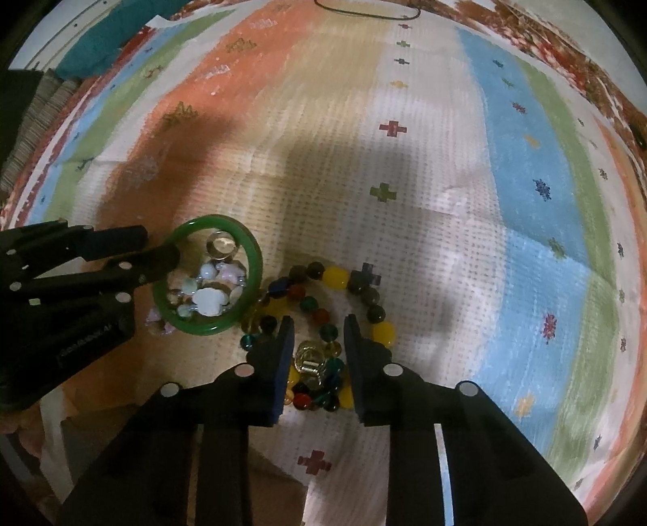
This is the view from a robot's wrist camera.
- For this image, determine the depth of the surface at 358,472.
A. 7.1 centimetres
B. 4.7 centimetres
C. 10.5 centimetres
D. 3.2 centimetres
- C. 10.5 centimetres
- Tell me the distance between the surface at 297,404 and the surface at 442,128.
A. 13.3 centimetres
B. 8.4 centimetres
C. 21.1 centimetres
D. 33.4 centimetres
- C. 21.1 centimetres
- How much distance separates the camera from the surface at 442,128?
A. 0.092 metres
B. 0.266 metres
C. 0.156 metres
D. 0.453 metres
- C. 0.156 metres
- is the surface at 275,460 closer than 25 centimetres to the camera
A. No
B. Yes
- B. Yes
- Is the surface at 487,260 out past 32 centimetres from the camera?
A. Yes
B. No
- B. No
